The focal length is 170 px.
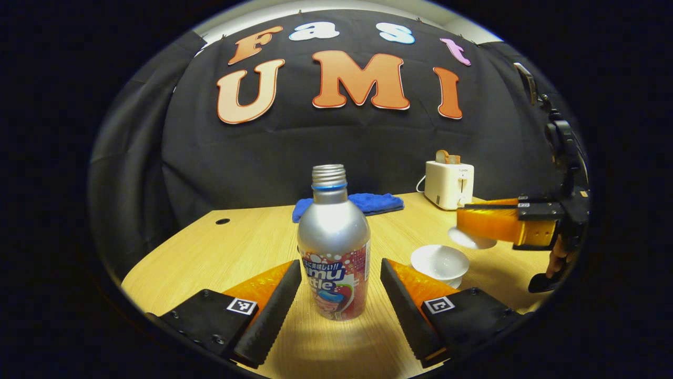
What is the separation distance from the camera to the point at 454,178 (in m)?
0.442

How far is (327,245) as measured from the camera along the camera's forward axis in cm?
11.0

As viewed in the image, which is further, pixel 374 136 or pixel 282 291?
pixel 374 136

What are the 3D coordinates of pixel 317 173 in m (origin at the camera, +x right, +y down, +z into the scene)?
(-0.014, -0.014, 0.119)

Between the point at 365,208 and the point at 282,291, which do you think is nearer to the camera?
the point at 282,291

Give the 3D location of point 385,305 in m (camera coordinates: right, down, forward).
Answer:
(0.063, 0.165, 0.161)

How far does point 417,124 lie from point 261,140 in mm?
587

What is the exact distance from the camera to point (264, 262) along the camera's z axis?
0.882ft

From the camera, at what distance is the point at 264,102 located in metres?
0.505

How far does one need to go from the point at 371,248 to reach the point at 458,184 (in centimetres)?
38.0

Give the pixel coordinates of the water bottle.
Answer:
(333, 251)

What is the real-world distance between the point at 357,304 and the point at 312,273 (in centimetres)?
6.8

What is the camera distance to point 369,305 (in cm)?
16.5

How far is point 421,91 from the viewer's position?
0.489 m

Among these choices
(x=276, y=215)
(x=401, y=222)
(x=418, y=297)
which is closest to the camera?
(x=418, y=297)

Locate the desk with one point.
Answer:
(247, 252)

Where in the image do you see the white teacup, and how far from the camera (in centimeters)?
[439, 262], 17.0 centimeters

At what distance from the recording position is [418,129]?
21.44 inches

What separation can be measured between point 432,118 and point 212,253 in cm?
85.1

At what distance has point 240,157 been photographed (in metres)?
0.555
